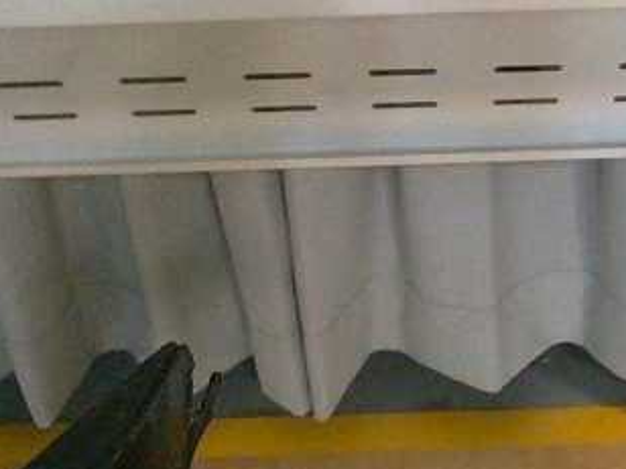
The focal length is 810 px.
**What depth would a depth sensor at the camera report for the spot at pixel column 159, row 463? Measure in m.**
0.092 m

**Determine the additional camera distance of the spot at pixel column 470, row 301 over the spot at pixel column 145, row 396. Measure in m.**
0.587 m

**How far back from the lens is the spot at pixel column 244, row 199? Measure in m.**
0.688 m

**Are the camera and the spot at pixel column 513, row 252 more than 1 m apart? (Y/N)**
N

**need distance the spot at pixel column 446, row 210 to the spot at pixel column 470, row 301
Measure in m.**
0.080 m

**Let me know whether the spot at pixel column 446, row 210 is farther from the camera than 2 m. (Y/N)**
N

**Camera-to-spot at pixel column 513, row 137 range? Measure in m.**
0.635 m

